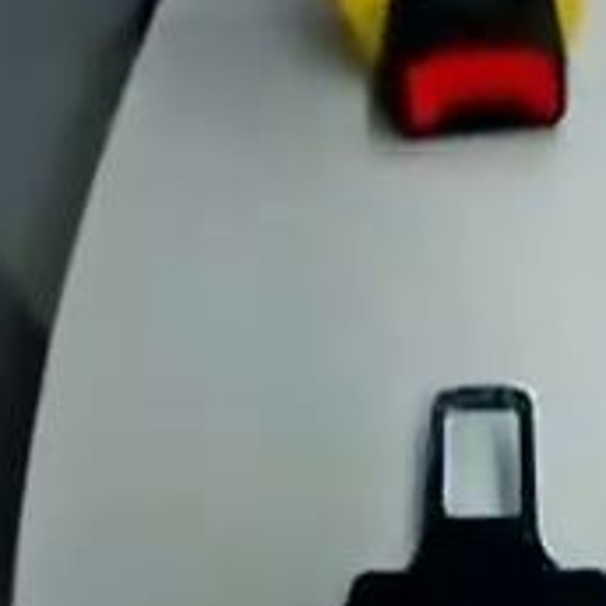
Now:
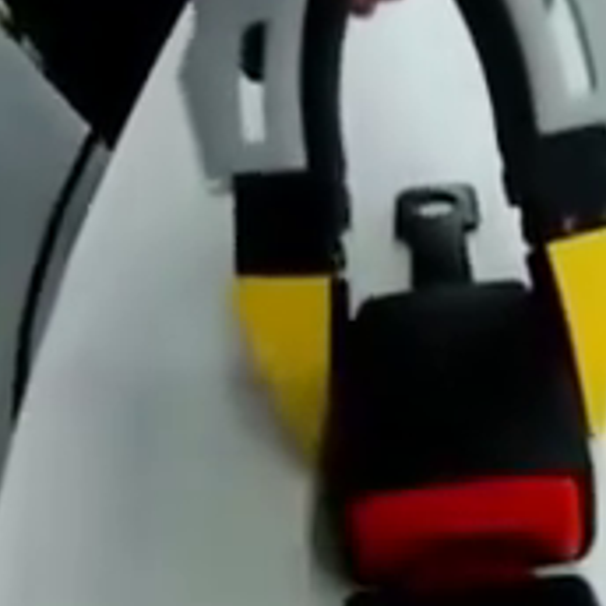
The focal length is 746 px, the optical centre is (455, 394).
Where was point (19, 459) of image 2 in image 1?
[134, 88]
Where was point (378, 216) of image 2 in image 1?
out of view
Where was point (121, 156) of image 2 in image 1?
out of view
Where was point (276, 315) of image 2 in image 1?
out of view
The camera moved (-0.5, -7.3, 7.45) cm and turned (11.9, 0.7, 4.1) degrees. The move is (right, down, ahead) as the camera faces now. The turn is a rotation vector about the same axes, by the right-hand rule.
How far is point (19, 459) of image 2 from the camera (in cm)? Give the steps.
Match in image 1: (134, 88)
Lens distortion: too large to triangulate
Estimated depth ~ 19.0 cm
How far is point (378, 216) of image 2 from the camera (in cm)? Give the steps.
Match in image 1: out of view, so can't triangulate
Estimated depth ~ 25.1 cm
